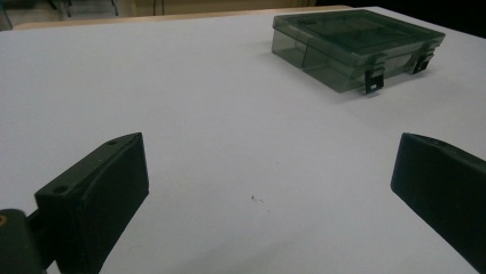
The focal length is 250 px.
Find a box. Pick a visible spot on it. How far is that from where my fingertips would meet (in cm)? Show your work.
Where the fingertips would meet: pixel (264, 141), depth ≈ 11.2 cm
Box: pixel (357, 46), depth ≈ 26.2 cm
Ahead = object depth - fingertip depth = 26.2 - 11.2 = 15.0 cm
Right of the fingertips ≈ 11.1 cm
Down from the fingertips ≈ -9.7 cm
Straight-line distance = √(ahead² + right² + down²) = √(15.0² + 11.1² + (-9.7)²) = 21.0 cm
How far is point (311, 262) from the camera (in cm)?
13.0
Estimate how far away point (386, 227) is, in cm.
15.1
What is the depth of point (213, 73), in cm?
28.3
